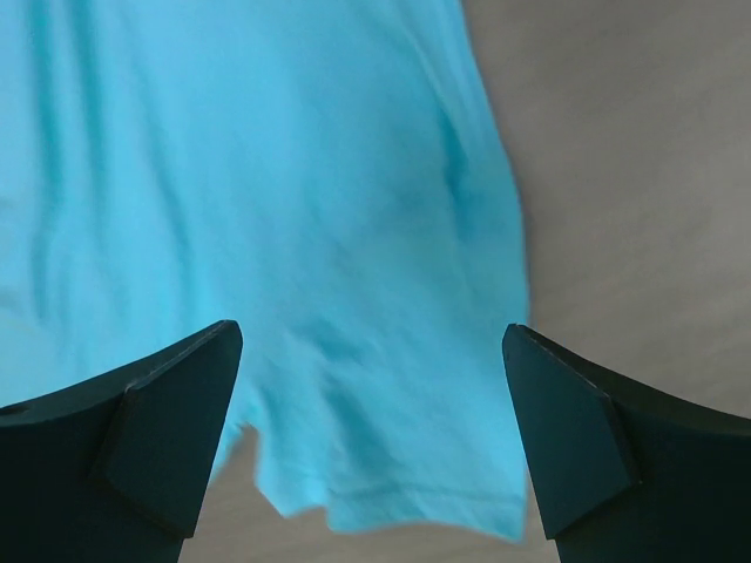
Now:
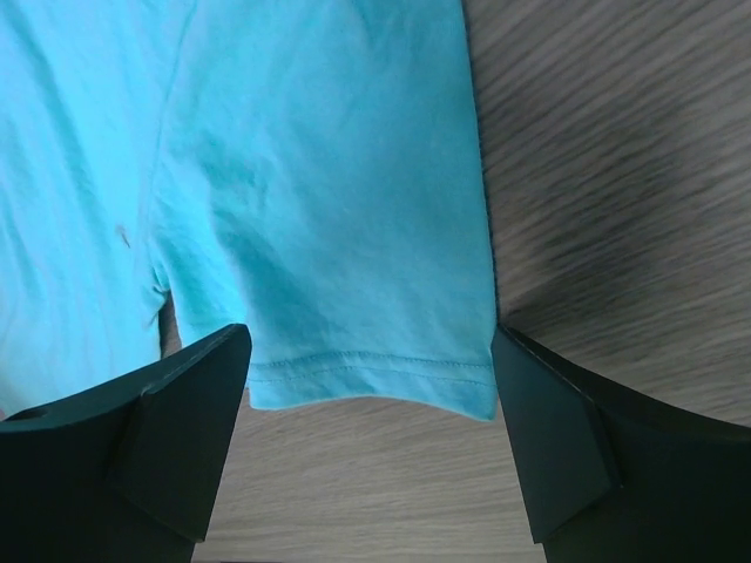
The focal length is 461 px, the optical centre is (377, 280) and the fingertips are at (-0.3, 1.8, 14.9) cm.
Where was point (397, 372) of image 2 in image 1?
[446, 502]
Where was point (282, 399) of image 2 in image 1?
[355, 521]
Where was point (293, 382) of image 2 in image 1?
[366, 508]
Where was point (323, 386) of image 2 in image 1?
[386, 512]
